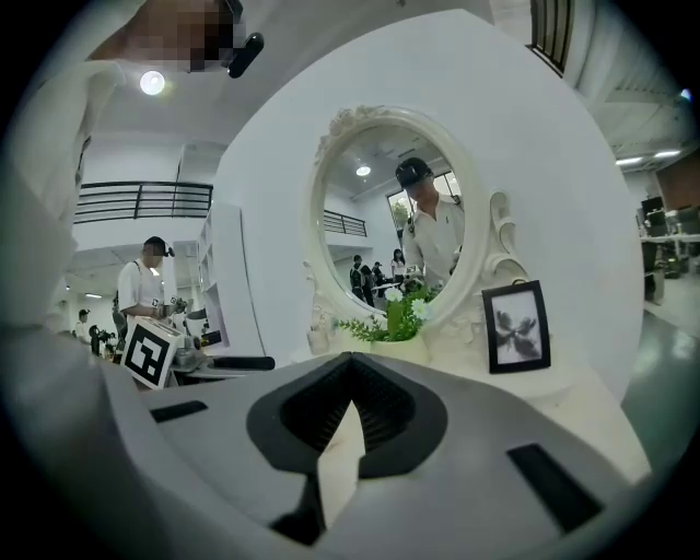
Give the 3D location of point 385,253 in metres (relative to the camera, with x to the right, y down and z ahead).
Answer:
(0.099, -0.061, 0.471)

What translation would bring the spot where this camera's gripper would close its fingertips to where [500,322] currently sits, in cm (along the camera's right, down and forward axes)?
(28.3, 3.6, 13.2)

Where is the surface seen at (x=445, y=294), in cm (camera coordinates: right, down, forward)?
(21.0, 4.6, 33.8)

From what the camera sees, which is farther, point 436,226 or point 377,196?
point 377,196

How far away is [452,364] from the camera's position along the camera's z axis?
29.6 cm

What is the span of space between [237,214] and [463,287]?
5.552 feet

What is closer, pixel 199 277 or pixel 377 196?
pixel 377 196

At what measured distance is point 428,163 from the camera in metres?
0.359

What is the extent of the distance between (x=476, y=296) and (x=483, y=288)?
0.024 metres

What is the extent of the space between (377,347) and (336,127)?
2.215 feet

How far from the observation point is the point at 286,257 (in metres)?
0.814

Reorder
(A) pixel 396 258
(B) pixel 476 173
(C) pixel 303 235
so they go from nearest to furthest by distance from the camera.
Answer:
(B) pixel 476 173 → (A) pixel 396 258 → (C) pixel 303 235

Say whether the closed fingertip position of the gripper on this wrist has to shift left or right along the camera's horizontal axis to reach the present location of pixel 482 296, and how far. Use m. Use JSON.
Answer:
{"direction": "right", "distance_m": 0.264}

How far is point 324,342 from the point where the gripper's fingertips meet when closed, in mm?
462

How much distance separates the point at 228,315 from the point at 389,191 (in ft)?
4.486

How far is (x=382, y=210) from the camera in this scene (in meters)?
0.467

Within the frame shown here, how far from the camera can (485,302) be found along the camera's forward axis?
0.267 m

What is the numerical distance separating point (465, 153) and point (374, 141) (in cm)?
28.8

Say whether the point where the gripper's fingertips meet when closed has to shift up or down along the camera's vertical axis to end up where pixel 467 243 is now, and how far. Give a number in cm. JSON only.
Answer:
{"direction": "up", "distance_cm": 11.7}

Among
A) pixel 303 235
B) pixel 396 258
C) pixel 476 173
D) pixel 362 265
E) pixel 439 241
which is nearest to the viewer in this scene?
pixel 476 173

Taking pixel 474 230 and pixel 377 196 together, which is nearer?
pixel 474 230

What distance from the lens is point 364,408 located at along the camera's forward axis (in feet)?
0.282

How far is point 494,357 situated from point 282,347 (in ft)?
3.558

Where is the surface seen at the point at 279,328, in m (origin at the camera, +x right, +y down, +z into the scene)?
(-0.457, 0.346, 0.968)

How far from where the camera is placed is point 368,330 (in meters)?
0.361

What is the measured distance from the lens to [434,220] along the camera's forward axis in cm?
37.4

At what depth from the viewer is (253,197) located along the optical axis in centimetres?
109.8
